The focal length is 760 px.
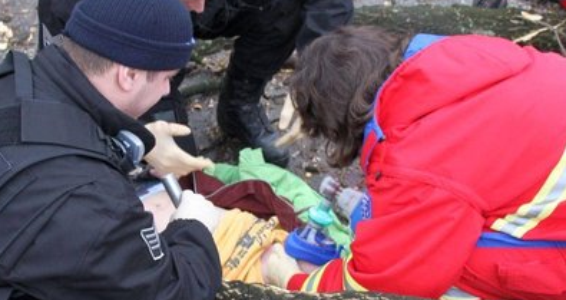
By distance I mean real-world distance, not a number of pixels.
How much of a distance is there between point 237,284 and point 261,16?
1.57 m

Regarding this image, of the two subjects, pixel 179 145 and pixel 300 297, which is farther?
pixel 179 145

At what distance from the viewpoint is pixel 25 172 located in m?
1.71

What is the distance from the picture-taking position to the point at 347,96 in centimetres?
221

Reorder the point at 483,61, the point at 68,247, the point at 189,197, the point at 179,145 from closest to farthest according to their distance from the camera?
the point at 68,247 < the point at 483,61 < the point at 189,197 < the point at 179,145

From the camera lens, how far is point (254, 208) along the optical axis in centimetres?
308

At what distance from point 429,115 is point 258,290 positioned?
0.66m

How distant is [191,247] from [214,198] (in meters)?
0.98

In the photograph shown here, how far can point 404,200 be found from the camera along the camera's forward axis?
6.63 ft

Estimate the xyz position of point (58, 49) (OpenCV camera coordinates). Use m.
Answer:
(-0.58, -0.26, 1.93)

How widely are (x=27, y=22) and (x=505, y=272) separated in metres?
3.39

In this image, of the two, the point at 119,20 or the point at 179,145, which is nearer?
the point at 119,20

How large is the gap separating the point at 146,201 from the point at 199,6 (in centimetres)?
77

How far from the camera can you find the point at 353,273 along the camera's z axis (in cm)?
221

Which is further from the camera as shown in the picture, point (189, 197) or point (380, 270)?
point (189, 197)

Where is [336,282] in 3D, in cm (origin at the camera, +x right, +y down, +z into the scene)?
(16, 40, 231)

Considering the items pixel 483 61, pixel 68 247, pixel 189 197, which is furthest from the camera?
pixel 189 197

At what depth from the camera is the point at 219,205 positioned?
3.07 m

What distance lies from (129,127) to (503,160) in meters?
0.97

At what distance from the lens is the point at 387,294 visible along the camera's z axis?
79.0 inches

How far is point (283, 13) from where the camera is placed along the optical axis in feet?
11.0

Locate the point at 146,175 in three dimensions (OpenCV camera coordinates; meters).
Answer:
(-0.54, 0.10, 2.99)

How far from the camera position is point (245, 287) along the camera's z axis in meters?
2.11
